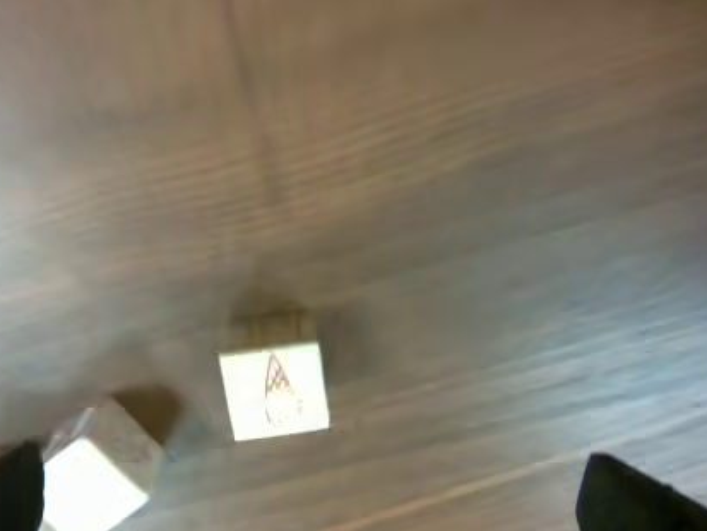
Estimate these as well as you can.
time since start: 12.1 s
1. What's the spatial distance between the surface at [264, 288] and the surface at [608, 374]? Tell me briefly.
Looks like 5.3 inches.
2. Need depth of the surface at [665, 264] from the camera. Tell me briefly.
8.2 inches.
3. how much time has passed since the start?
12.1 s have passed since the start.
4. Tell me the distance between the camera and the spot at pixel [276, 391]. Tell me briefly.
About 6.6 inches.
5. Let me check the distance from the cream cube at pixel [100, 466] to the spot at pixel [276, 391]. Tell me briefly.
Straight line: 2.4 inches.
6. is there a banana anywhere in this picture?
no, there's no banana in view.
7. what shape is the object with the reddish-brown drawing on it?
it's a cube.
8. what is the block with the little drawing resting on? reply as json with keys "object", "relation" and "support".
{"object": "block with a drawing", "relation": "on", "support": "wood-grain surface"}
